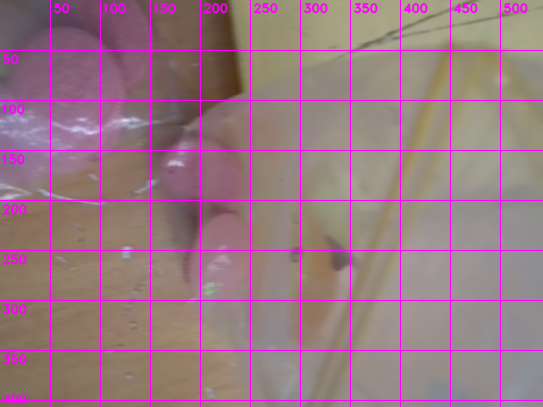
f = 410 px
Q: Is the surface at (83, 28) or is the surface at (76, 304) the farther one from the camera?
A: surface at (76, 304)
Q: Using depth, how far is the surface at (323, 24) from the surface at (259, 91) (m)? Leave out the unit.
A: 0.042
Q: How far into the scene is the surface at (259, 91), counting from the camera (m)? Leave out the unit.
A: 0.199
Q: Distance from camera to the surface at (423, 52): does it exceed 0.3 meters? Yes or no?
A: no
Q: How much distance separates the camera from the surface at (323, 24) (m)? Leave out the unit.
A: 0.194
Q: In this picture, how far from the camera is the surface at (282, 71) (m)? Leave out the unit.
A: 0.198
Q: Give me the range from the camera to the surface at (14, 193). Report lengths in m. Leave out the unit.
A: 0.200
